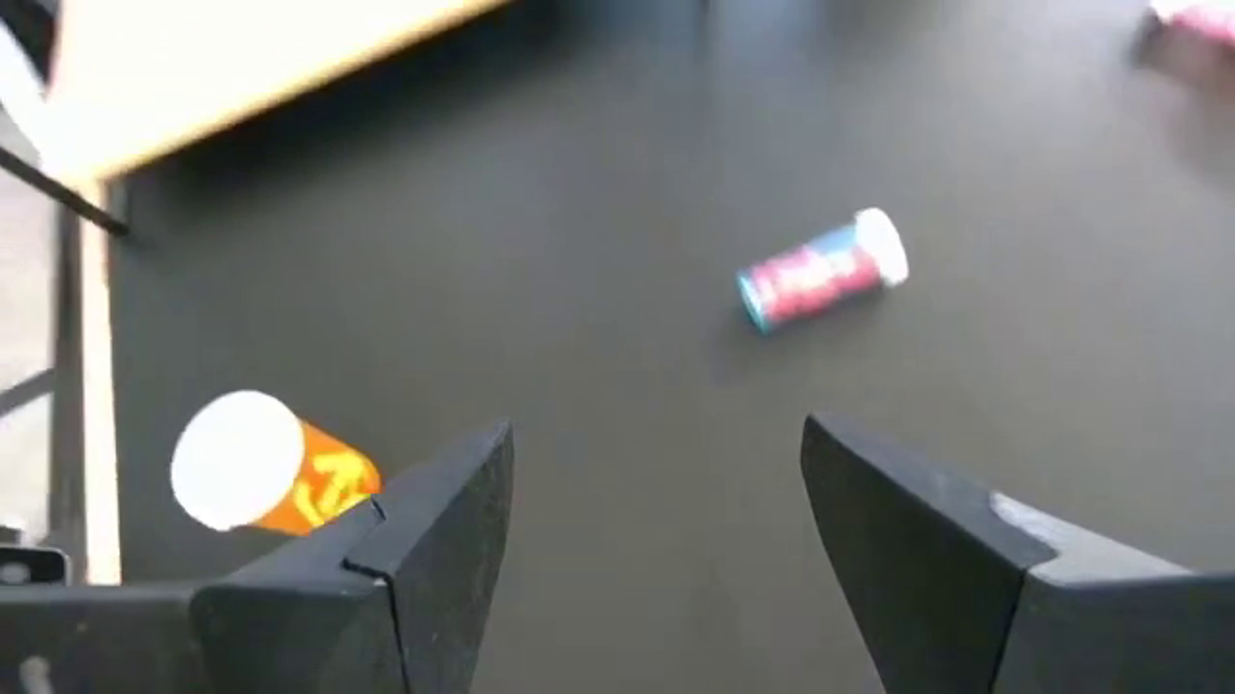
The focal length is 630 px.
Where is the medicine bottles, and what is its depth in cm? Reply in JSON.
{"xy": [821, 270], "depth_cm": 25.4}
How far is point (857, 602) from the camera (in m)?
0.09
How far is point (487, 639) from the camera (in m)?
0.23
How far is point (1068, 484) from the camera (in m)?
0.22
